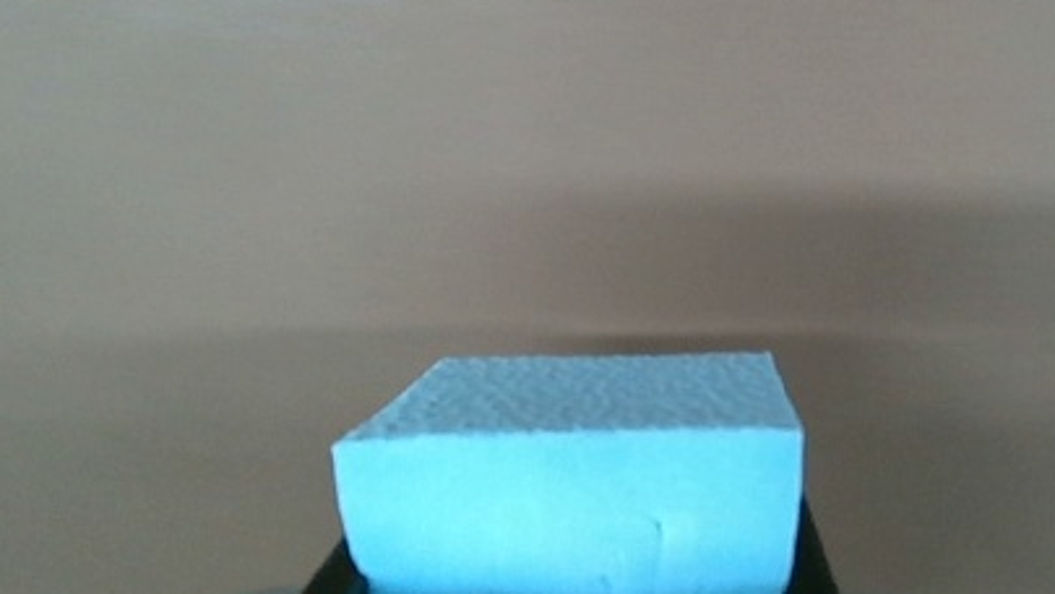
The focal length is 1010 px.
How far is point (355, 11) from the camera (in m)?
0.233
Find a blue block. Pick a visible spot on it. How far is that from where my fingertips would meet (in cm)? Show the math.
Where the fingertips would meet: at (596, 540), depth ≈ 16.4 cm
Blue block: at (571, 522), depth ≈ 12.8 cm
Forward = object depth − fingertip depth = 12.8 − 16.4 = -3.6 cm
Right of the fingertips ≈ -0.1 cm
Down from the fingertips ≈ -1.5 cm
Straight-line distance = √(forward² + right² + down²) = √((-3.6)² + (-0.1)² + (-1.5)²) = 3.9 cm
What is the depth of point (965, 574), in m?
0.251
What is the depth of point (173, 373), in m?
0.238
